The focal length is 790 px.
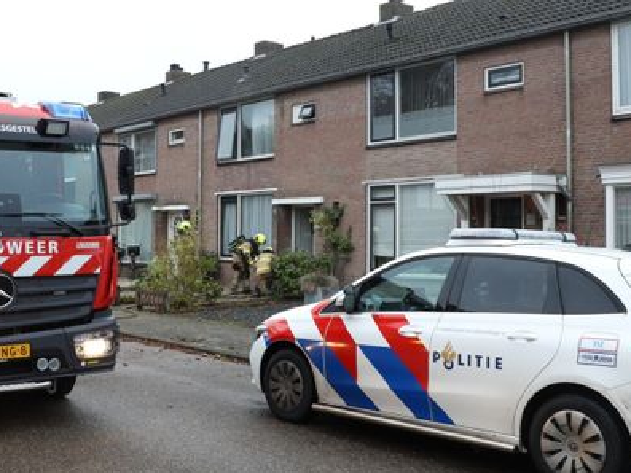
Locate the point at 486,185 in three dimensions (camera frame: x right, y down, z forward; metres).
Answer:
(2.91, -0.88, 13.84)

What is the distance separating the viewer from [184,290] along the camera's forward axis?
51.8 ft

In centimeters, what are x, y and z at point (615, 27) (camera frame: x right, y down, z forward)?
(483, -338, 1315)

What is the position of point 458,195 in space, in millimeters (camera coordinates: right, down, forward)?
(2564, -759, 14607)

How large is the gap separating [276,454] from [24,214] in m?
2.79

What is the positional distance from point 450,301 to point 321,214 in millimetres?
11654

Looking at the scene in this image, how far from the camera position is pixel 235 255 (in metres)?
19.1

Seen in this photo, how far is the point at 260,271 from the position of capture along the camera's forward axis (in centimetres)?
1740

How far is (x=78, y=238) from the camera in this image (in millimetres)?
6499

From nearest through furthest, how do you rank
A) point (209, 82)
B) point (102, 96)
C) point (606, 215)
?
point (606, 215)
point (209, 82)
point (102, 96)

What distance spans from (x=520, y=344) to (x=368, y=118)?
1225cm

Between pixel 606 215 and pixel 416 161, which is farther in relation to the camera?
pixel 416 161

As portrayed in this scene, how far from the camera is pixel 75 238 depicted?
21.3 feet

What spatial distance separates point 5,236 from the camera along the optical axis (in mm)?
6089

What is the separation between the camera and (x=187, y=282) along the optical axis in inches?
620

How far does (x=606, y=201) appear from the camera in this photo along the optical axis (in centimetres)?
1273

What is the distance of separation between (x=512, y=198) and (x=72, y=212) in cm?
985

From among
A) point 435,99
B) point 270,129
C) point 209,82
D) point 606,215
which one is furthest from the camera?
point 209,82

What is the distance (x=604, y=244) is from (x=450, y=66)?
483cm

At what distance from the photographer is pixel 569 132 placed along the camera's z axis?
1358 centimetres

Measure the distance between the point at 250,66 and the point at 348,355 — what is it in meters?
17.8

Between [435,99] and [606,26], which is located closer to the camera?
[606,26]

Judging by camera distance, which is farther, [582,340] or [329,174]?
[329,174]
